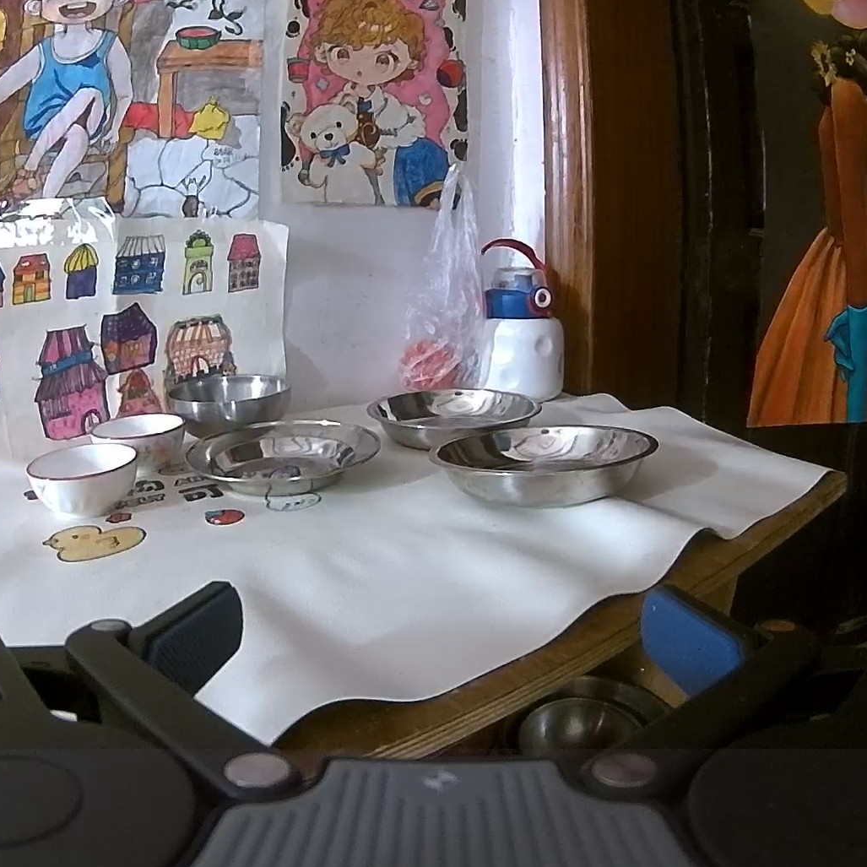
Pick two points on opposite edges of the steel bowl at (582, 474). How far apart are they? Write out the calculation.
Actual span ≈ 13.6 cm
Edges: (440, 466), (639, 466)
Apparent span = 639 - 440 = 199 px
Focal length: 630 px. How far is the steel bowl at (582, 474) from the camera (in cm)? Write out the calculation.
Depth = focal length × actual span / apparent span = 630 × 13.6 / 199 = 43.1 cm
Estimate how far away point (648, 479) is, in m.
0.48
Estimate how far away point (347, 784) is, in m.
0.05
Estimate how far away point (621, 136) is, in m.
0.75
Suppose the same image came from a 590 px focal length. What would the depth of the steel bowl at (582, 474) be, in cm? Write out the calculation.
Depth = focal length × actual span / apparent span = 590 × 13.6 / 199 = 40.3 cm
